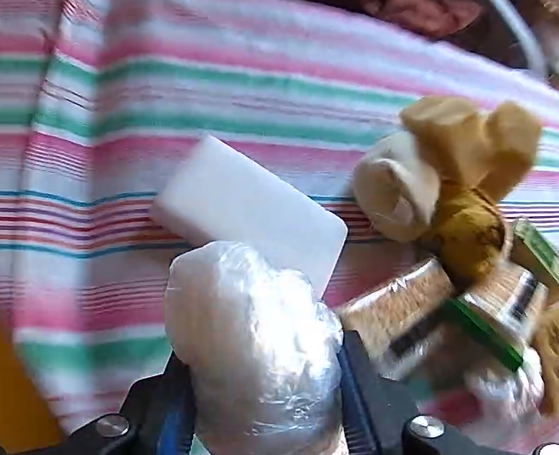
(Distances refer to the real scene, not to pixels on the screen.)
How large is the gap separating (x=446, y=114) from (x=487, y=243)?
0.087 meters

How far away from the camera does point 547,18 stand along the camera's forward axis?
2.570ft

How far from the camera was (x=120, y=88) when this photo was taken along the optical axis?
26.0 cm

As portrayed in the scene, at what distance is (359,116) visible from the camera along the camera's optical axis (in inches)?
12.91

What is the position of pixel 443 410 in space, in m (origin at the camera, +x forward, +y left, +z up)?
(0.233, -0.097, -0.107)

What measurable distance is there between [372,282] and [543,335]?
12.9cm

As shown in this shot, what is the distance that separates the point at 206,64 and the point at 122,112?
0.245 feet

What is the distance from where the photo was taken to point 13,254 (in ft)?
0.610

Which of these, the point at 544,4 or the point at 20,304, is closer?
the point at 20,304

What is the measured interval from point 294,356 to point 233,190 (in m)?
0.142

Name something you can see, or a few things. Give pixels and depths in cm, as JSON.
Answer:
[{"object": "white rectangular foam block", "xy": [248, 211], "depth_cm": 22.4}]

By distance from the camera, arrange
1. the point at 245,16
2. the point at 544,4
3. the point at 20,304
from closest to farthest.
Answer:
the point at 20,304 → the point at 245,16 → the point at 544,4

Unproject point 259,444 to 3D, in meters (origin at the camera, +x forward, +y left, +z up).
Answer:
(0.102, 0.005, -0.054)

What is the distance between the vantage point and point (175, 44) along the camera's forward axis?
0.952 ft

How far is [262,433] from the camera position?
10.0 cm

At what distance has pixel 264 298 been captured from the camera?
0.318 ft

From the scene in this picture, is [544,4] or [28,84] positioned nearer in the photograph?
[28,84]

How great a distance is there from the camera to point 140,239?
21.6 cm
